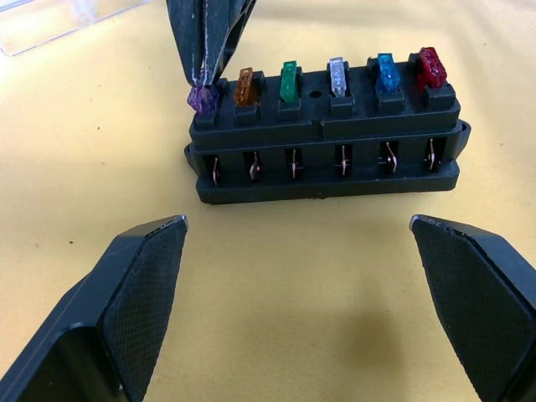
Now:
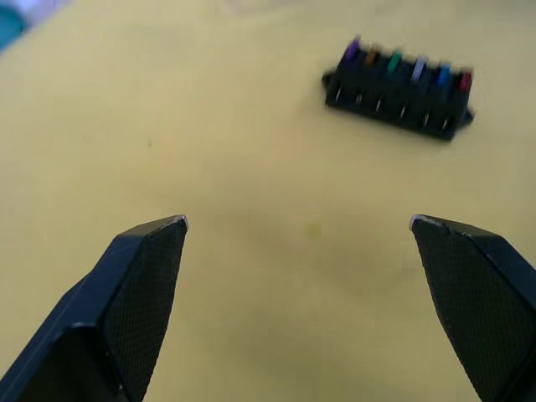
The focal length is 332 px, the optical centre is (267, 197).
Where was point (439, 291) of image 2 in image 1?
on the gripper
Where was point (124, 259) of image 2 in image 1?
on the gripper
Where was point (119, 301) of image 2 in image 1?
on the gripper
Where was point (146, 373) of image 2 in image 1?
on the gripper
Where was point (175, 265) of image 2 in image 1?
on the gripper
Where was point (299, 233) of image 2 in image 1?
out of view
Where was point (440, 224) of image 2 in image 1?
on the gripper
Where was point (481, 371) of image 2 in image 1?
on the gripper
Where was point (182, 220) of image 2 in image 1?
on the gripper
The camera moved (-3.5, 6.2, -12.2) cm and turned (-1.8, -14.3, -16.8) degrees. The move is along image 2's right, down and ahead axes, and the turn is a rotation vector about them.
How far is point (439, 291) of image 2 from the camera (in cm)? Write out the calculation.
Match in image 1: it moves with the camera, so can't triangulate
Depth by eye ≈ 8.4 cm
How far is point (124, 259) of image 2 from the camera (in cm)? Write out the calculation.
Match in image 1: it moves with the camera, so can't triangulate
Depth by eye ≈ 6.7 cm
